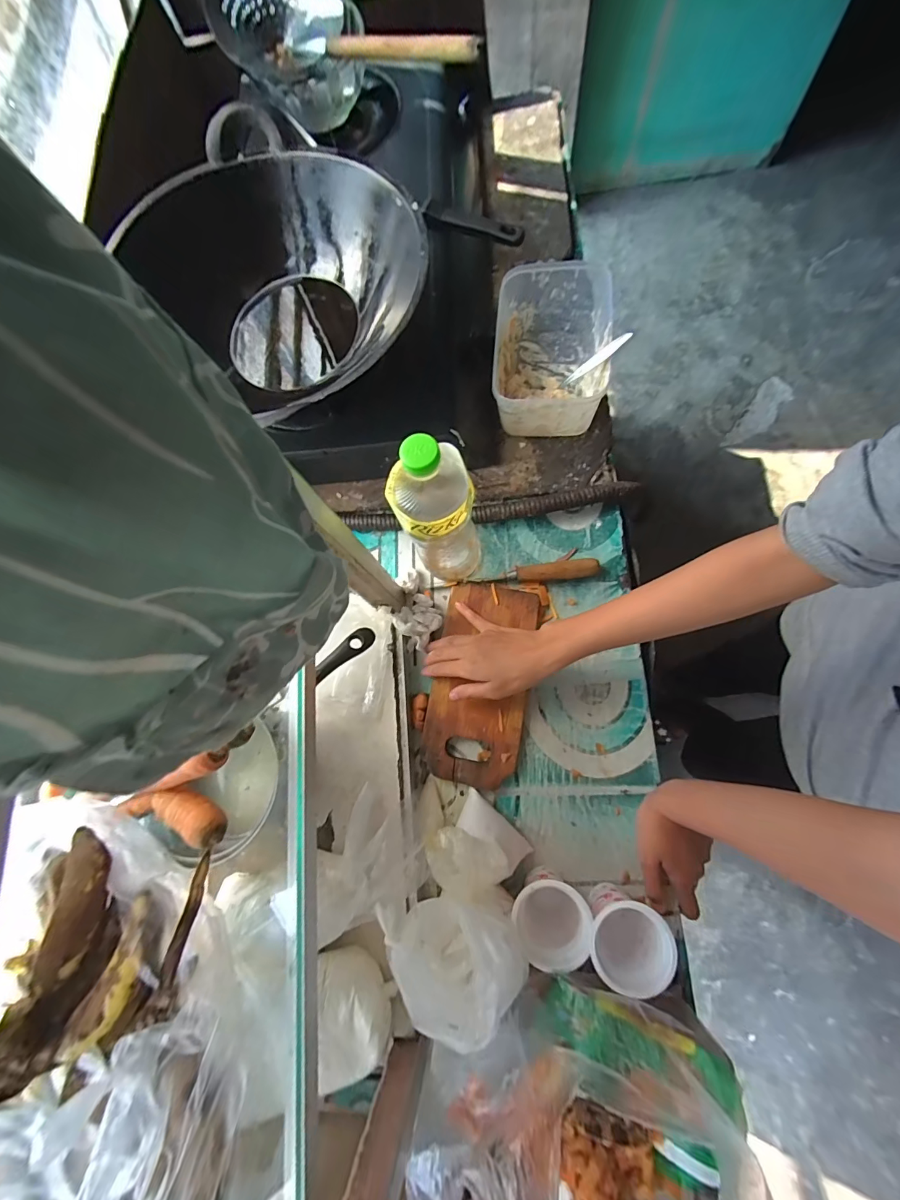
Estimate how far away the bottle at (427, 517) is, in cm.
43.6
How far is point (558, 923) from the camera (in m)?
0.387
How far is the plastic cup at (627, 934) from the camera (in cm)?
40.2
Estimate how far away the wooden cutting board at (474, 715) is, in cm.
50.7
